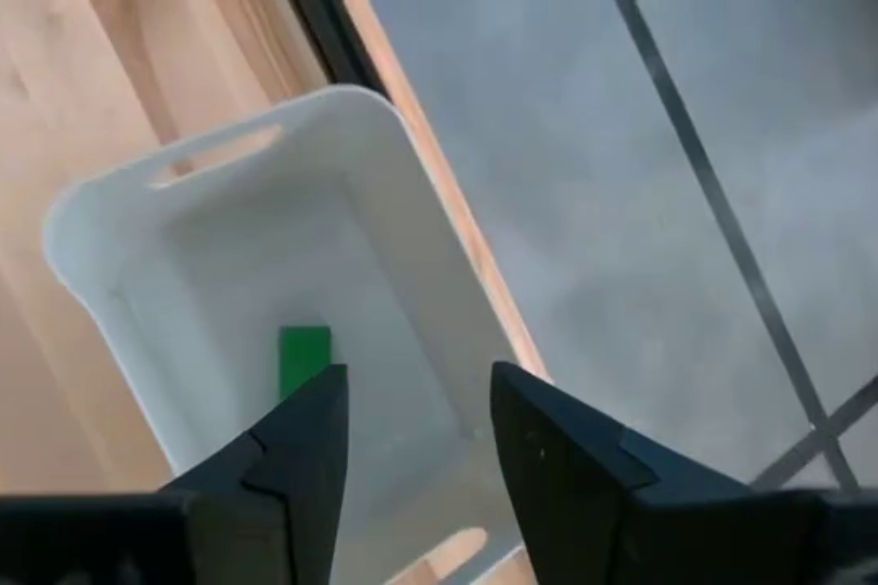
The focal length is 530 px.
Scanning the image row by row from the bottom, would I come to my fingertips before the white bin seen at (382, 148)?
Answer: yes
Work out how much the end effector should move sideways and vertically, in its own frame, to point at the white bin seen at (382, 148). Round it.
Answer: 1 centimeter to the left / 3 centimeters up
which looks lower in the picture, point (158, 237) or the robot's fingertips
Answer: the robot's fingertips
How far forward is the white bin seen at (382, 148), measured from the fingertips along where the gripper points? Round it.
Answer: 14 centimeters
